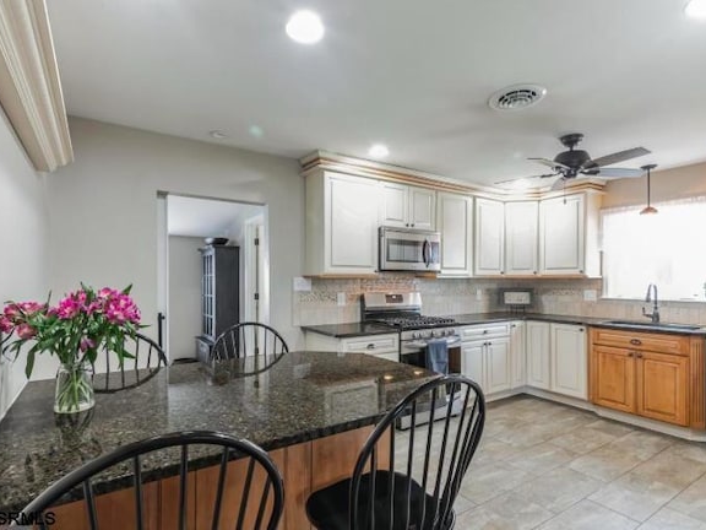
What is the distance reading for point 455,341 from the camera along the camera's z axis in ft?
12.7

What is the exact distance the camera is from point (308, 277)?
3727mm

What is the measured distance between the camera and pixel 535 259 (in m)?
4.71

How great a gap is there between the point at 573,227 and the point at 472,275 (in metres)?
1.17

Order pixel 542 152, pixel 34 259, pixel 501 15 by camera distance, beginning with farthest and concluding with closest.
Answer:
1. pixel 542 152
2. pixel 34 259
3. pixel 501 15

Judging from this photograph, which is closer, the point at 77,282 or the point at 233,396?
the point at 233,396

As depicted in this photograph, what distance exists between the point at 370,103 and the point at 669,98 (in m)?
1.76

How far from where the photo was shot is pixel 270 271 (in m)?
3.51

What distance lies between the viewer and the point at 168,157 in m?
3.04

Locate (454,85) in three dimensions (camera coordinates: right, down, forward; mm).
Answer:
(557, -988, 2241)

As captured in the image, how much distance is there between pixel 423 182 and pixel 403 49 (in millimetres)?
2255

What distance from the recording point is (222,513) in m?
1.30

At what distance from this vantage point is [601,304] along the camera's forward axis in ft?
14.5

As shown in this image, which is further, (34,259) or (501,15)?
(34,259)

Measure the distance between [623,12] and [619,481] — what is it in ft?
8.72

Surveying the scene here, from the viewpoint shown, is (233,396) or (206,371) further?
(206,371)

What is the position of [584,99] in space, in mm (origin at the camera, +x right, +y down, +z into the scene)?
(1365, -974, 2400)

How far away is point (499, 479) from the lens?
8.67 ft

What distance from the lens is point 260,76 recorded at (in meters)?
2.16

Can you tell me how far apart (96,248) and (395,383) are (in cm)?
228

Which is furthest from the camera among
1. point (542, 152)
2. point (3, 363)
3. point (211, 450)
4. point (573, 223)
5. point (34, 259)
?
point (573, 223)

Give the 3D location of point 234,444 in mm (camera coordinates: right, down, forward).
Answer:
(-232, 353, 805)

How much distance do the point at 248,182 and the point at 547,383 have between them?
3633mm
